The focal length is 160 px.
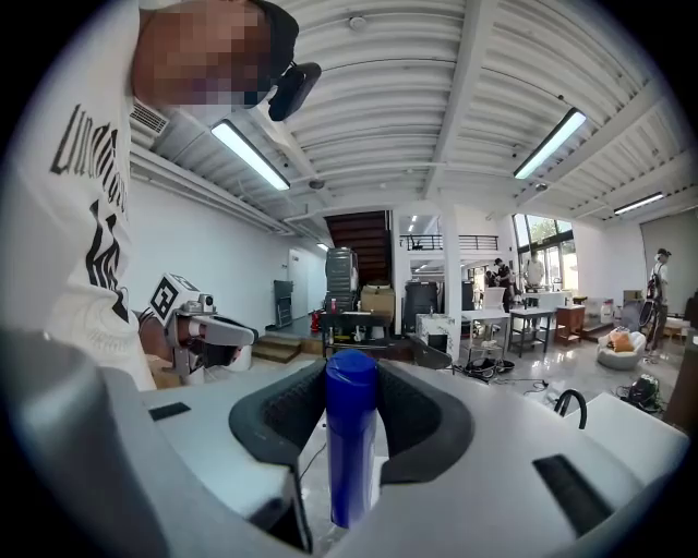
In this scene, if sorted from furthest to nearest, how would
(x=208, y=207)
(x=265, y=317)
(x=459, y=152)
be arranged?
(x=265, y=317)
(x=208, y=207)
(x=459, y=152)

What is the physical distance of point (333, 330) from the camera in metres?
2.586

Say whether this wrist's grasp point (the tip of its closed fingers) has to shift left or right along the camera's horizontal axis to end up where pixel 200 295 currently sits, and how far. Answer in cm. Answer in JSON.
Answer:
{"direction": "left", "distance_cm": 26.7}

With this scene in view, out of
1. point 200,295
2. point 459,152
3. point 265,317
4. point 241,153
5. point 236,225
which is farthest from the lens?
point 265,317

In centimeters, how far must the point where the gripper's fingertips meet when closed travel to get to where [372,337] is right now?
302.6

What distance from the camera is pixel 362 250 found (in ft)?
12.961

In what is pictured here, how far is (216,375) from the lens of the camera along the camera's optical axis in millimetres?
1710

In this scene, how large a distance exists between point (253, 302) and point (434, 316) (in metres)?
3.279

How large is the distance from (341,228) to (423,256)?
19.064ft

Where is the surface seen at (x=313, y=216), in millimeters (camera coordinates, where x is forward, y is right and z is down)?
(3096, -760, -1278)

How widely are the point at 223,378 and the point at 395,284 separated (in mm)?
3099

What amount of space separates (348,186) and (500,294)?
135.72 inches

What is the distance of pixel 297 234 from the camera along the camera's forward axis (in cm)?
421.2

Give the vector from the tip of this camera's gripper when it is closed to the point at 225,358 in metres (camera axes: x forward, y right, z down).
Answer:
(0.126, -0.216, 0.084)

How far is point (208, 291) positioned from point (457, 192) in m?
4.441

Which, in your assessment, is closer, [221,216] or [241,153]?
[241,153]

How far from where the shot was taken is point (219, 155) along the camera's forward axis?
4.815ft

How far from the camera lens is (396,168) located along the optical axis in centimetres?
205.2

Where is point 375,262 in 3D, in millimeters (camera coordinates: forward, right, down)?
(4191, 613, -478)

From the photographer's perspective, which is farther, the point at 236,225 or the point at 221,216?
the point at 236,225

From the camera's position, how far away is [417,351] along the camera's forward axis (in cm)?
170.4

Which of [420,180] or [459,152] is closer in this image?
[459,152]

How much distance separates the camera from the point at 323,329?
2367 mm

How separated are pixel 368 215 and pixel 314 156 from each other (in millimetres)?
1681

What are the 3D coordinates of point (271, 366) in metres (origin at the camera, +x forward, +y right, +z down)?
(2.267, -1.271, 1.355)

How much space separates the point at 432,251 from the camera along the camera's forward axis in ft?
25.808

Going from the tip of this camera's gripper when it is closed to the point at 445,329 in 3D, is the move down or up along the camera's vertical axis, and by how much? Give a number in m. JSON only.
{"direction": "down", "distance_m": 0.614}
